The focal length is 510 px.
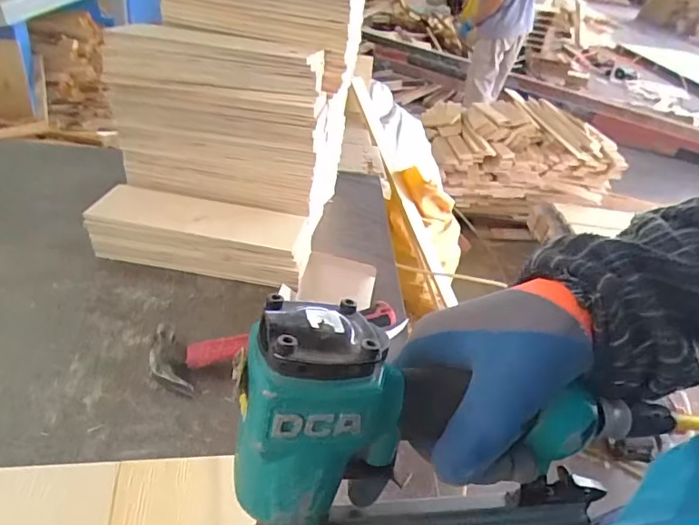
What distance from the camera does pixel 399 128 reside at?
203.8cm

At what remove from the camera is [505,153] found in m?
2.575

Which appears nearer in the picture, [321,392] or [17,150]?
[321,392]

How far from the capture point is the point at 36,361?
66.9cm

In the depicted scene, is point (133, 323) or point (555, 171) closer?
point (133, 323)

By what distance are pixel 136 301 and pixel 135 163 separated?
11.61 inches

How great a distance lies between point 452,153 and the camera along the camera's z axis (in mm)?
2531

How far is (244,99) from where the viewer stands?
847mm

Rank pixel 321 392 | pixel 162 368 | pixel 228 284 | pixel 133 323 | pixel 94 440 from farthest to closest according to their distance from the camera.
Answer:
pixel 228 284
pixel 133 323
pixel 162 368
pixel 94 440
pixel 321 392

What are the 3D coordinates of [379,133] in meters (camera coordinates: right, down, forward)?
(0.115, -0.489, 1.915)

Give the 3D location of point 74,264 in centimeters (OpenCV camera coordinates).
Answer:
(-45.9, 0.4, 84.7)

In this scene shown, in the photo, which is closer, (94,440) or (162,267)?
(94,440)

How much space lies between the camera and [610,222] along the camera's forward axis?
2499 mm

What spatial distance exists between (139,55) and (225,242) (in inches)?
13.63

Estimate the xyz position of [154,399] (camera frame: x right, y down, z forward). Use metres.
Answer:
(-0.243, 0.171, 0.633)

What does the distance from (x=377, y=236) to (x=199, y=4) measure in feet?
1.824

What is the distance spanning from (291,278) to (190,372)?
24.7cm

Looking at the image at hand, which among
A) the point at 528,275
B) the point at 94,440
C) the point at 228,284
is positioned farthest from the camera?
the point at 228,284

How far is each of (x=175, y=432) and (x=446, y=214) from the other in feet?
4.640

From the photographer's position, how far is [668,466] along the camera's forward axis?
1.096 feet

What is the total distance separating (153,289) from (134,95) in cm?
34.7

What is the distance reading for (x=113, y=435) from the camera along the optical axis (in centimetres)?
58.2

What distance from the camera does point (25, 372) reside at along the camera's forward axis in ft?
2.135
